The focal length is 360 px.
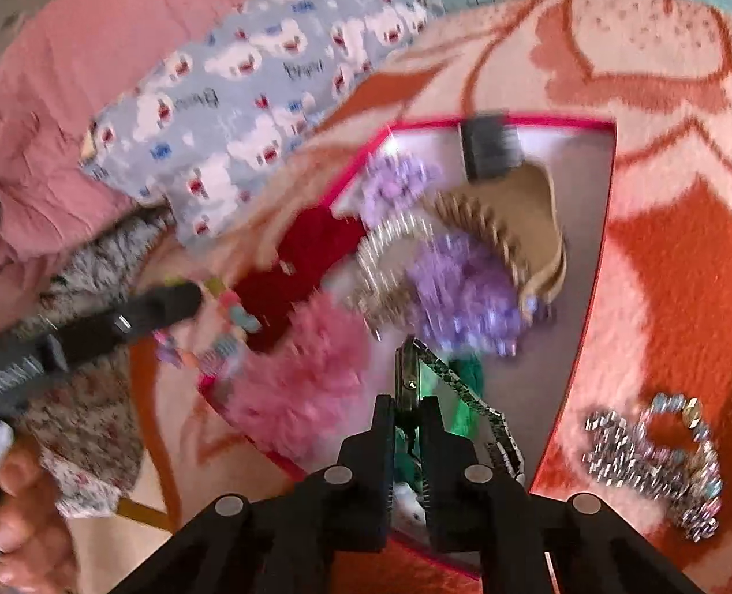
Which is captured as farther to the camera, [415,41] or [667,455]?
[415,41]

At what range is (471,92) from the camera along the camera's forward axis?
32.8 cm

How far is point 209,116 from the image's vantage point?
374 millimetres

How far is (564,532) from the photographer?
2.17 inches

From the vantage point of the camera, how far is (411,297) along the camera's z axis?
0.645ft

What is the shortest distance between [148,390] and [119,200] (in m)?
0.311

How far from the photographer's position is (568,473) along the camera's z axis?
12.0cm

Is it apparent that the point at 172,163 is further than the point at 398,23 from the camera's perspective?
No

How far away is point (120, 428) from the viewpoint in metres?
0.535

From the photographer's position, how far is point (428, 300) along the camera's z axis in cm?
17.0

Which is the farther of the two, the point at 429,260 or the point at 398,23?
the point at 398,23

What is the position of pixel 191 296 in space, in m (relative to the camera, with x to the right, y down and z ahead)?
(-0.075, -0.001, 0.141)

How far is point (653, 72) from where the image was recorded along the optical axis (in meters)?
0.205

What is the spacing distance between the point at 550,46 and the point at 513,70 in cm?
6.3

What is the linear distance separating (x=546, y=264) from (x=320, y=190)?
265mm

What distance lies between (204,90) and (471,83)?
0.323 meters

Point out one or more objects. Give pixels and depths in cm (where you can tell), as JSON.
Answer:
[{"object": "pink-rimmed box", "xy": [564, 331], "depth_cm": 14.8}, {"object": "sparkly chain", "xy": [467, 395]}, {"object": "pink scrunchie", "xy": [302, 378], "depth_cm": 17.2}]

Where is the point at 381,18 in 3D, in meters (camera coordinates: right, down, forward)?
(0.010, -0.430, 0.425)
